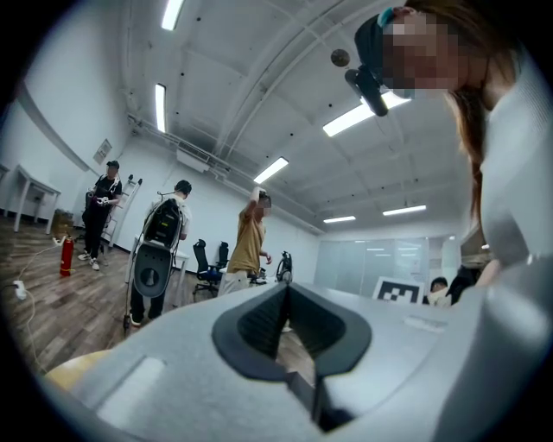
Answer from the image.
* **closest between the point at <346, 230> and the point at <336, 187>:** The point at <336, 187>.
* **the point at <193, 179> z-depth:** 2.91 metres.
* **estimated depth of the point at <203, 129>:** 2.29 metres.
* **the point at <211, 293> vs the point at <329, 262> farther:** The point at <329, 262>.
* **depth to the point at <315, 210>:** 5.03 metres.
